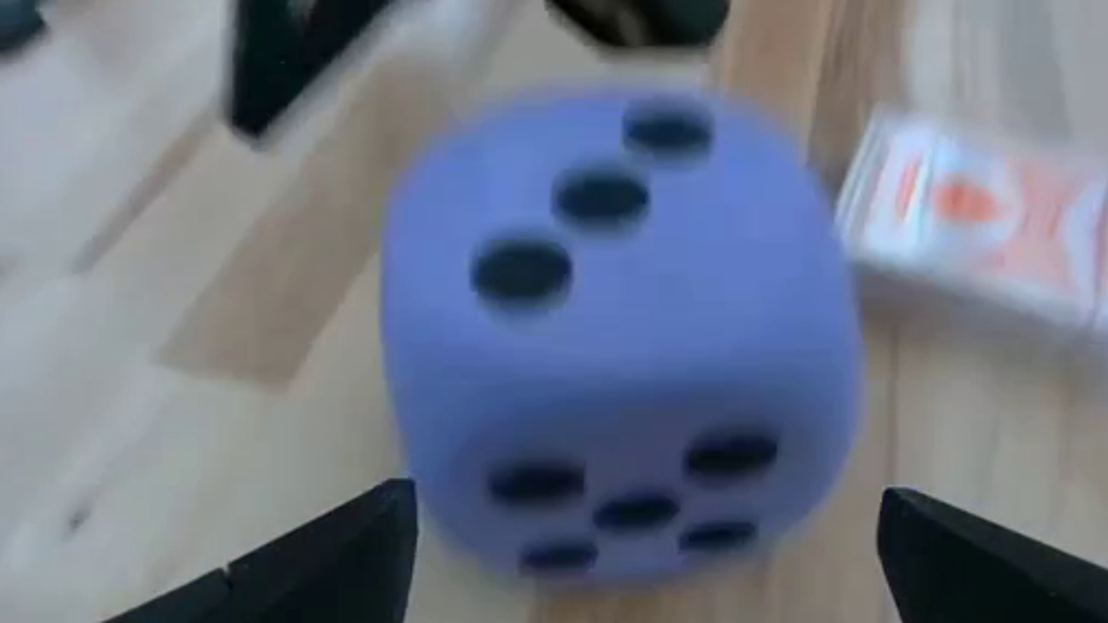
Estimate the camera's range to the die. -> About 4.2 inches.
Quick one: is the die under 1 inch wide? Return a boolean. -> False
